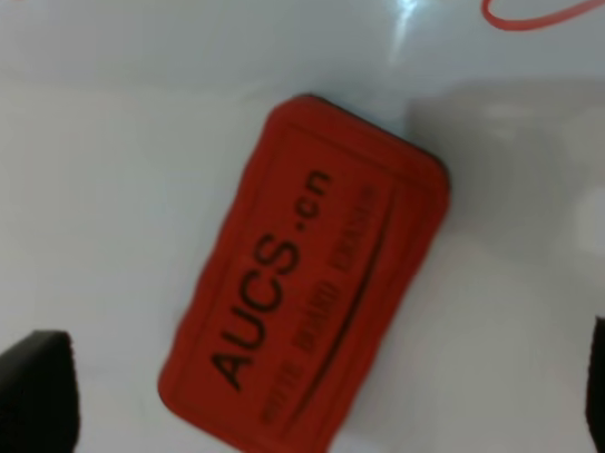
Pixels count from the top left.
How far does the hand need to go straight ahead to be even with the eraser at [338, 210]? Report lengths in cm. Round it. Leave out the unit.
9
